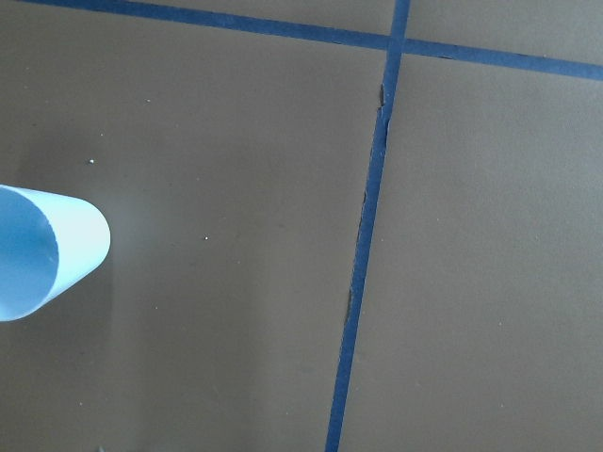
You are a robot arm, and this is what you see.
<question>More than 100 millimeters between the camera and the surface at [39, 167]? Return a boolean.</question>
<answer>True</answer>
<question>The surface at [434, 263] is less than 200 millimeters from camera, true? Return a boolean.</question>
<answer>False</answer>
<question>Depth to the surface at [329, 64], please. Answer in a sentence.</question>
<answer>Along the camera's viewing axis, the surface at [329, 64] is 311 millimeters out.</answer>
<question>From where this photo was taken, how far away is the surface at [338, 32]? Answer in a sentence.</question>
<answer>The surface at [338, 32] is at a depth of 308 millimeters.</answer>
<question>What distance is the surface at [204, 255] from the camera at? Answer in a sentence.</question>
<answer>The depth of the surface at [204, 255] is 325 millimeters.</answer>
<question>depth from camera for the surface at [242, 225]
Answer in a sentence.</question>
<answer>The range from the camera to the surface at [242, 225] is 323 millimeters.</answer>
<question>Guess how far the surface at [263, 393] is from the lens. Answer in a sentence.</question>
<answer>The distance between the lens and the surface at [263, 393] is 335 millimeters.</answer>
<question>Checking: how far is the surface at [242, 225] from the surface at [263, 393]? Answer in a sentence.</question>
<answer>A straight line from the surface at [242, 225] to the surface at [263, 393] would be 130 millimeters long.</answer>
